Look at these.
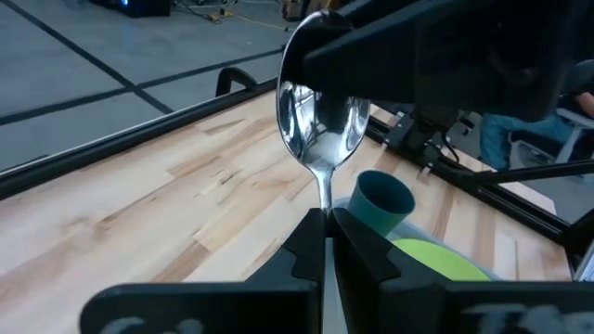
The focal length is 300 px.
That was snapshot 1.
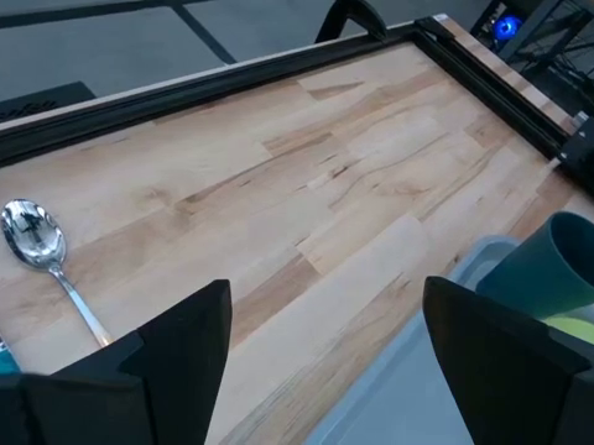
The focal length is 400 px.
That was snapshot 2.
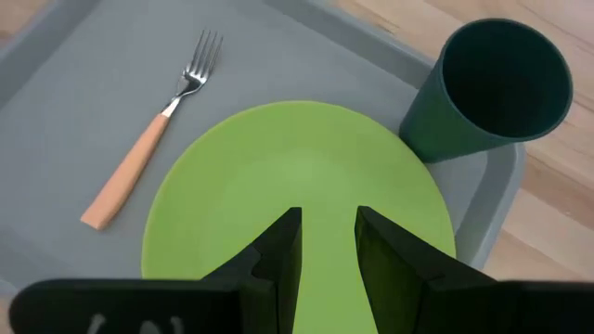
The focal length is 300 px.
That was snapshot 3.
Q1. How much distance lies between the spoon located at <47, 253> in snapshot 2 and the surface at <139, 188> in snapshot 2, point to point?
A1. 9.5 cm

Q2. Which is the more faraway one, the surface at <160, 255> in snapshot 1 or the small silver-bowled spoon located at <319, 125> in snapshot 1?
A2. the surface at <160, 255> in snapshot 1

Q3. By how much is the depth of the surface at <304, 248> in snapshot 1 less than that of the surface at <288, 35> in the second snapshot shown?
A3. 211.4 cm

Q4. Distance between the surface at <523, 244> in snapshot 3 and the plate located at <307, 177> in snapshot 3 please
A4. 20.7 cm

